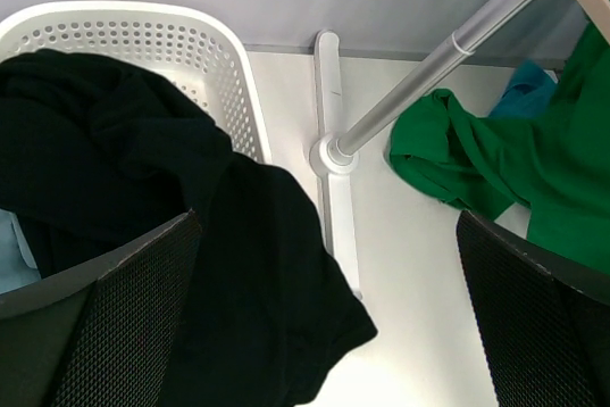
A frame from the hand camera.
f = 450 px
What distance is the white basket located at (134,34) from the camera at? (in centimetres) Just the number.

48.6

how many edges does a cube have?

a cube has 12 edges.

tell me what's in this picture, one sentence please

a black piece of clothing hangs over a white plastic basket on the left, with a white pole on a stand in the middle and green fabric on the right, seen between two dark gripper fingers.

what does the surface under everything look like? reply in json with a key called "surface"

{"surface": "plain, smooth, whitish"}

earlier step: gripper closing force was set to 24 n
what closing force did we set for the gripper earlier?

the gripper closing force was set to 24 n.

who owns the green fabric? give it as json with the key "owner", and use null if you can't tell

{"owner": null}

